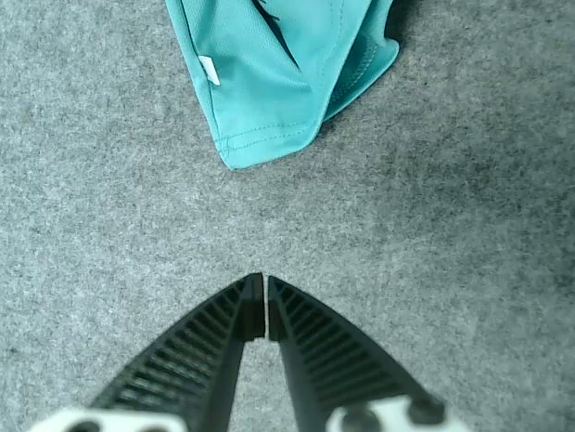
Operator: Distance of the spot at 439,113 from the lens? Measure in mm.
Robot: 209 millimetres
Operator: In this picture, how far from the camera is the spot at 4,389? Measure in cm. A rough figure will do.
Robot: 28 centimetres
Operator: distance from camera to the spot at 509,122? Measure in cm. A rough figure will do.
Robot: 20 centimetres
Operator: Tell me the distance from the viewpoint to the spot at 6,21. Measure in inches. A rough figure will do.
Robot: 11 inches
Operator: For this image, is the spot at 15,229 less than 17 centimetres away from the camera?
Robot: no
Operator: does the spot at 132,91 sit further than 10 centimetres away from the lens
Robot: yes
